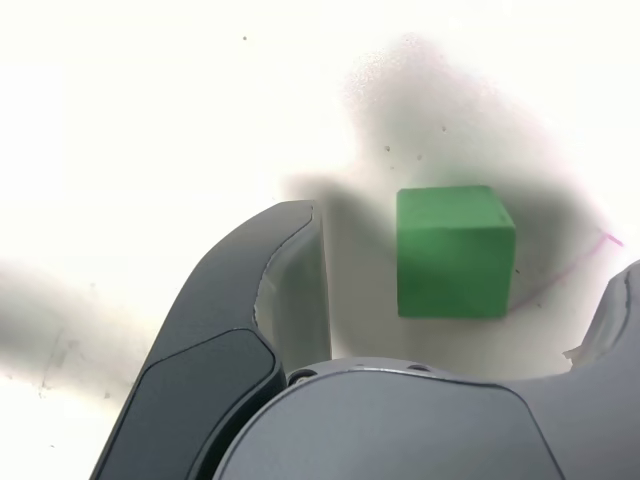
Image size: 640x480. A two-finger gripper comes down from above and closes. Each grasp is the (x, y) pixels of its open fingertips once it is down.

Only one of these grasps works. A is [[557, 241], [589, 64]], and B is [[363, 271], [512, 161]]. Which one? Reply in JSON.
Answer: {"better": "B", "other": "misses"}

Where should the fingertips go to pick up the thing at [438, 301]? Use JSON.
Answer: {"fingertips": [[370, 239], [523, 236]]}

